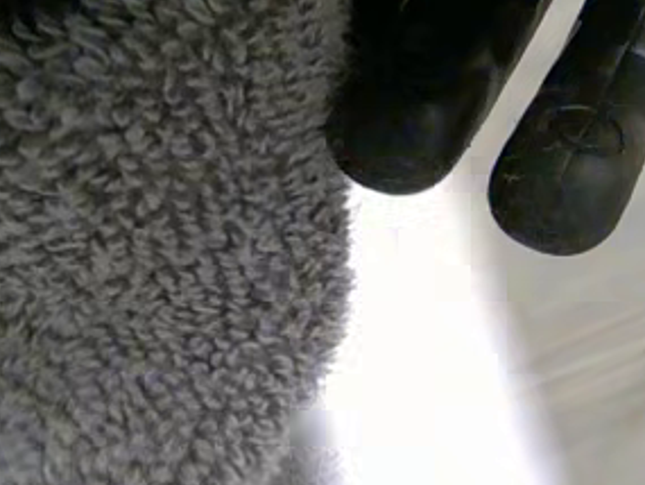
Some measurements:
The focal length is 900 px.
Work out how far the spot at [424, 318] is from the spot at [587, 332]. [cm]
11.8 centimetres.
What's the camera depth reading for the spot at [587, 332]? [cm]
58.6 centimetres.
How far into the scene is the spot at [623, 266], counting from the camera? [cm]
58.1 centimetres.
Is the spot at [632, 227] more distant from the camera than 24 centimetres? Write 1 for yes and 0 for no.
1
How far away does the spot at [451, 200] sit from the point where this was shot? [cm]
65.9 centimetres.
